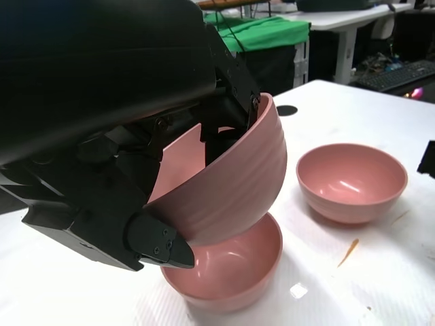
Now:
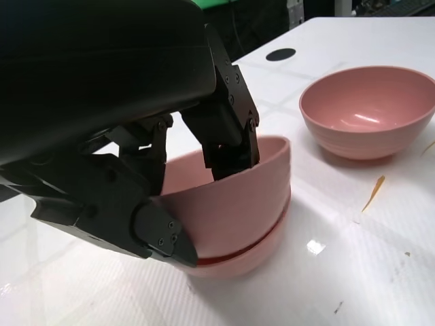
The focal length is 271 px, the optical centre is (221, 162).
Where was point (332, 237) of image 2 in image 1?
[311, 286]
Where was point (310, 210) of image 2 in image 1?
[295, 260]
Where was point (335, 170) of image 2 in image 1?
[319, 227]
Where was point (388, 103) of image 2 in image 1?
[368, 176]
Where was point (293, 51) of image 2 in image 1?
[295, 109]
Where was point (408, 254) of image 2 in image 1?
[369, 308]
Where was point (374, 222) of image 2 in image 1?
[346, 278]
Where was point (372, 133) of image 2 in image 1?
[351, 205]
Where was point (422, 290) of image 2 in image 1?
out of view
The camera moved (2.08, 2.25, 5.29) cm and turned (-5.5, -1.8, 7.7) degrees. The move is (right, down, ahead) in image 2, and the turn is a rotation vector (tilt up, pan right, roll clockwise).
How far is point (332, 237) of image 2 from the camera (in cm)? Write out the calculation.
Match in image 1: (311, 286)
Lens distortion: small
Without the rotation = (311, 286) rotated by (5.5, 1.8, -7.7) degrees = (331, 244)
Disparity in y = 244 − 237 = 7 px, too small to triangulate
Estimated depth ≈ 21.9 cm
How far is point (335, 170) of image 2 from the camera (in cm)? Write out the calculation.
Match in image 1: (319, 227)
Lens distortion: small
Without the rotation = (319, 227) rotated by (5.5, 1.8, -7.7) degrees = (333, 187)
Disparity in y = 187 − 170 = 17 px
Pixels from centre = 187 − 162 = 25 px
Depth = (focal length × move down − pixels from centre × move ahead) / disparity = (271 × 2.25 − 25 × 5.29) / 17 = (609.75 − 132.25) / 17 = 477.5 / 17 = 28.1 cm
